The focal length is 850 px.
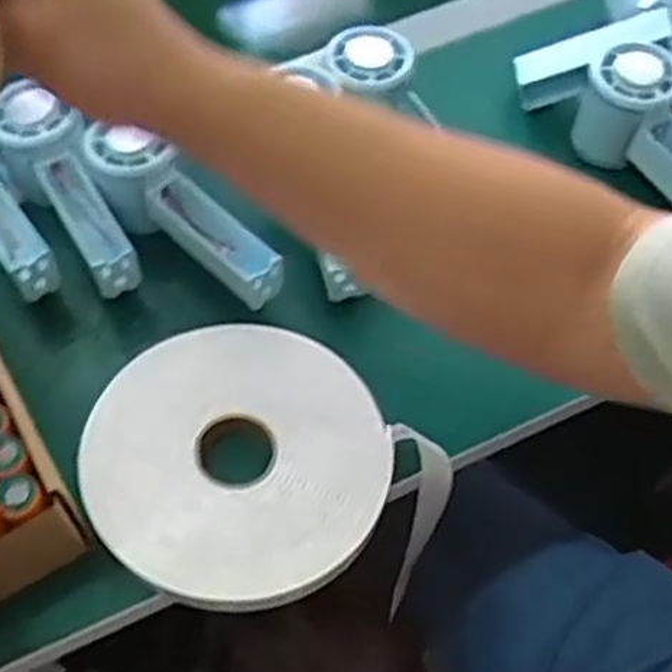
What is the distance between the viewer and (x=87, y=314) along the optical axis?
0.549m

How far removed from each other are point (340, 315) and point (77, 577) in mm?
233

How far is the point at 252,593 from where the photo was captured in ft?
1.373

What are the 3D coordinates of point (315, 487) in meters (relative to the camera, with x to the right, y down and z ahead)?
(-0.012, 0.085, 0.454)

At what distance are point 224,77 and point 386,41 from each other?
0.231 metres

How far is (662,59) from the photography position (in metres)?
0.590

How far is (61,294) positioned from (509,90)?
1.134ft

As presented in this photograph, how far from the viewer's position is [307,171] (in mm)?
395

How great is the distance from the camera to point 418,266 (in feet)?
1.336

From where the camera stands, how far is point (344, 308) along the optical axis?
1.806ft

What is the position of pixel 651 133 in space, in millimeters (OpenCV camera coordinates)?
(194, -120, 581)

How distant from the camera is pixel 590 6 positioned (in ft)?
2.262

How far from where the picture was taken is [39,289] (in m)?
0.519

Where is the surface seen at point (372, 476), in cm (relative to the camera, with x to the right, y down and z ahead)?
(1.8, 8.0, 46.3)

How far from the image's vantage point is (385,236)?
0.405 metres

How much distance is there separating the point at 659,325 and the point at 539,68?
0.337 m

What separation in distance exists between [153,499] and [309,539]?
0.086 m
